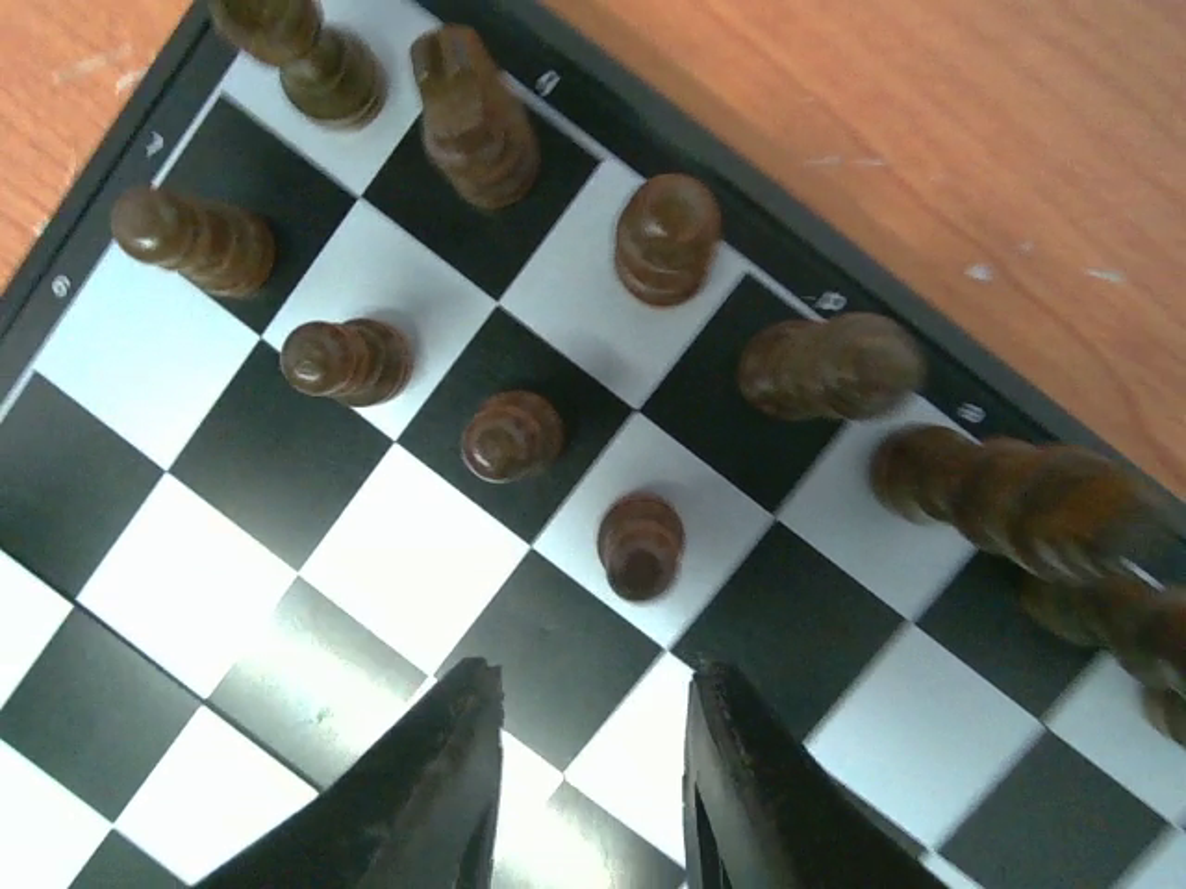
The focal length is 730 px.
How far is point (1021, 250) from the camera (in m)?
0.141
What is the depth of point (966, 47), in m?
0.139
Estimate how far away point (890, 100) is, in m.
0.140
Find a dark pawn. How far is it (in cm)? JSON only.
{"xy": [219, 245], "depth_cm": 11.7}
